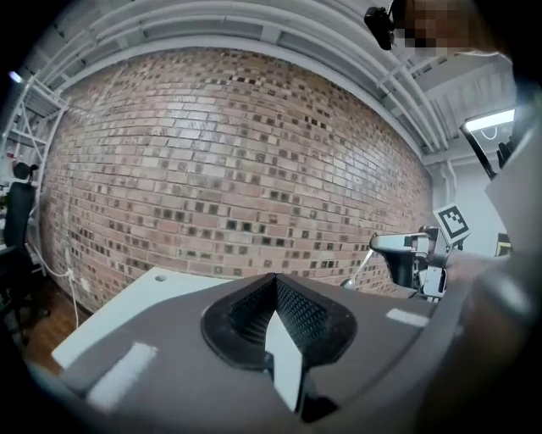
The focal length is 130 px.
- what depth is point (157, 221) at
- 50.9 cm.
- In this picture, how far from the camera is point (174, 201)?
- Approximately 53.1 cm.
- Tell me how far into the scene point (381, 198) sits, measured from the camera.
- That's 89.8 cm.
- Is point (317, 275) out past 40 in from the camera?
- Nope.
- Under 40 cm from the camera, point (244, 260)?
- Nope.
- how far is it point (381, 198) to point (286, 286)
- approx 124.1 cm
